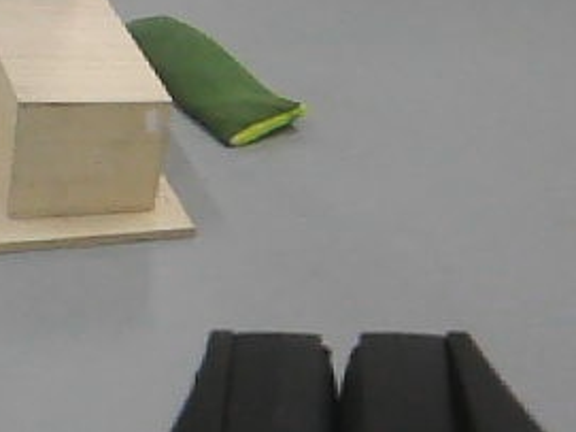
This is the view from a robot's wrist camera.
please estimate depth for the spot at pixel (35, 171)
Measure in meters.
1.60 meters
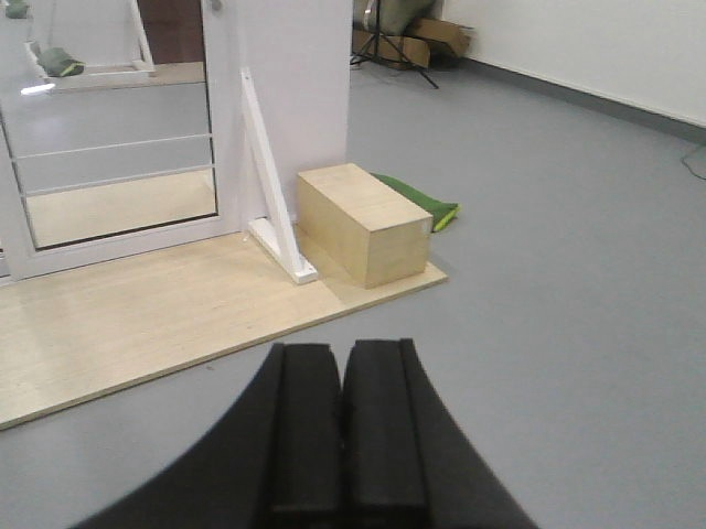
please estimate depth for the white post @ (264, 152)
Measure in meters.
1.68 meters
